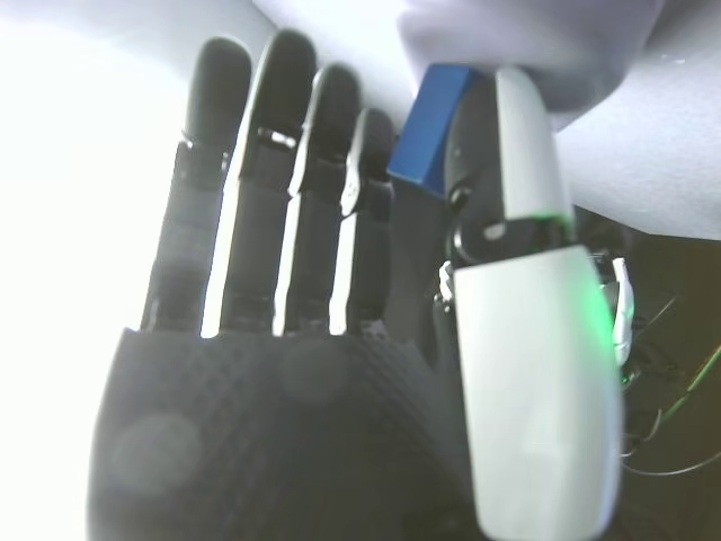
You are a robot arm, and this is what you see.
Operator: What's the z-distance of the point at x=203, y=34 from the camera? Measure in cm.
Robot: 30.9 centimeters or so.
